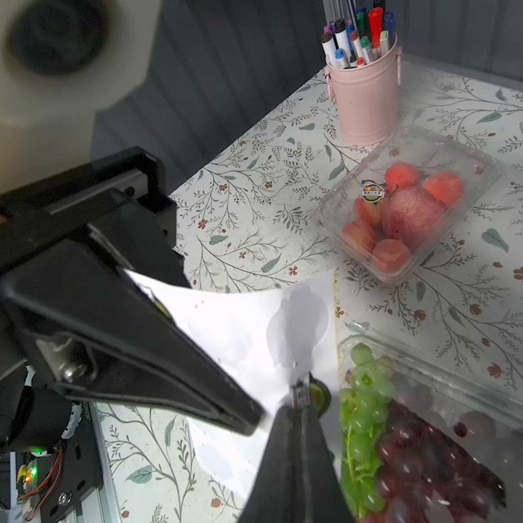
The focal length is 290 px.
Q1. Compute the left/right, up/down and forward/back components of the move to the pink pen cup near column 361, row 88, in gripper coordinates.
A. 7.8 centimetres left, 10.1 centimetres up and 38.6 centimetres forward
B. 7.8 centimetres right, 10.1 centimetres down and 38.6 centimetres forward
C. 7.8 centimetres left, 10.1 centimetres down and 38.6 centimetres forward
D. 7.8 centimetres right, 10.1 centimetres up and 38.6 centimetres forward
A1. D. 7.8 centimetres right, 10.1 centimetres up and 38.6 centimetres forward

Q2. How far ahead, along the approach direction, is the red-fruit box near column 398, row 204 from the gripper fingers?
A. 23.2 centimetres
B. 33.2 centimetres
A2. A. 23.2 centimetres

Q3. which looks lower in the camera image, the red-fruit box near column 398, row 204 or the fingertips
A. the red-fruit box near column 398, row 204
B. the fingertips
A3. B. the fingertips

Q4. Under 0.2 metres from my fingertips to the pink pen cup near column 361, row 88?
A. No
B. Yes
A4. A. No

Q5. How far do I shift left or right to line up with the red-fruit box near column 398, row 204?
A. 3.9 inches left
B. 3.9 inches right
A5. B. 3.9 inches right

